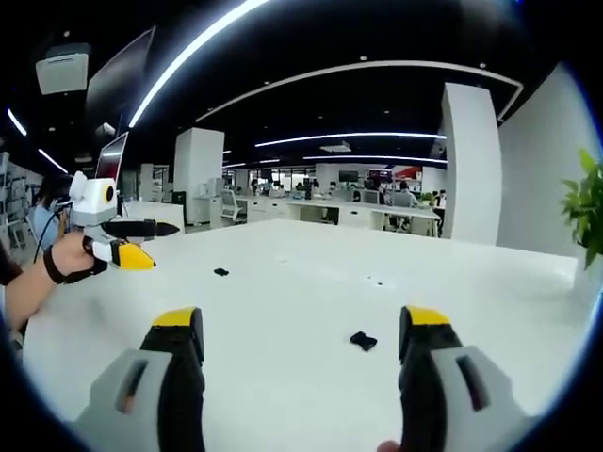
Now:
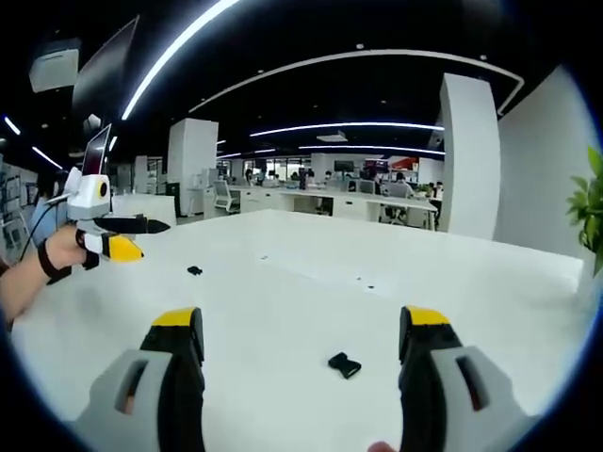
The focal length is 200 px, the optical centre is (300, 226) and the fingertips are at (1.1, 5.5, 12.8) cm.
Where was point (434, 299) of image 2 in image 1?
[438, 299]
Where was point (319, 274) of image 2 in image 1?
[333, 274]
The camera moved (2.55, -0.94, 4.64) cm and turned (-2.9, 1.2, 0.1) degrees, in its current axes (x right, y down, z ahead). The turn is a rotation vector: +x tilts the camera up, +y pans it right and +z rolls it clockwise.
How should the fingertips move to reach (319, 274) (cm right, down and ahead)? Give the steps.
Match in image 1: (333, 274)
Lens distortion: too large to triangulate
Depth ~ 36.2 cm
Right of the camera ~ 3.6 cm
Down from the camera ~ 8.9 cm
From the fingertips = (right, down, depth) - fingertips = (3.6, 8.9, 36.2) - (1.1, 5.5, 12.8) = (2.5, 3.4, 23.4) cm
Between the fingers? no
